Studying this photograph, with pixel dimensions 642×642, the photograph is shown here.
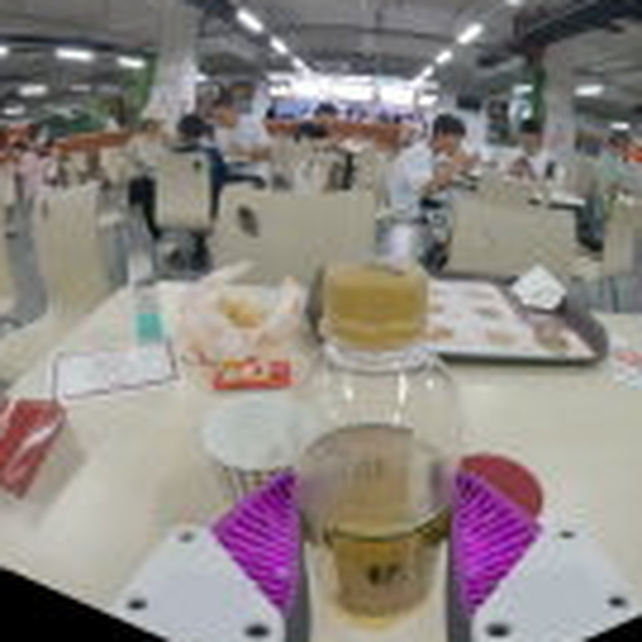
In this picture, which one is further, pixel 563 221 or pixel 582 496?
pixel 563 221

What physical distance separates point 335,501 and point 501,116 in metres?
8.174

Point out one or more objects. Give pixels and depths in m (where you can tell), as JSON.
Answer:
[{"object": "pale round table", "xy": [630, 449], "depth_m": 0.319}, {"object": "small teal-capped bottle", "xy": [154, 321], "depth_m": 0.497}, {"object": "red packet", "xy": [21, 444]}, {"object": "clear glass jar", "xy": [373, 482]}]

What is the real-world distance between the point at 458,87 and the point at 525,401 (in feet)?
26.111

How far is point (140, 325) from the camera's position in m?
0.492

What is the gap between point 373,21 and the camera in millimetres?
5663

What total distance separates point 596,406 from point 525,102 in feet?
24.573

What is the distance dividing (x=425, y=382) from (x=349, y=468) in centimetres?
2.8

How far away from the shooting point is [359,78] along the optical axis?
265.69 inches

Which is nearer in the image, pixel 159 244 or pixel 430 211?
pixel 430 211

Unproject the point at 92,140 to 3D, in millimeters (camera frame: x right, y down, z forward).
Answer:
(-3799, -2825, 5471)

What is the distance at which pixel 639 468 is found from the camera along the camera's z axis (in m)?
0.293

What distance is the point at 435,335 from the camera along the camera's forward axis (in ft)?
1.717

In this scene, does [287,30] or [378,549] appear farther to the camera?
[287,30]

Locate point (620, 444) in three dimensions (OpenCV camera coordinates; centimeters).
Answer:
(29.9, 13.0, 32.8)

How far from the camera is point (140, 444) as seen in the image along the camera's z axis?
337 millimetres

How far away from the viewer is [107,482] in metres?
0.291

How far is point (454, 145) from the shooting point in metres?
2.235
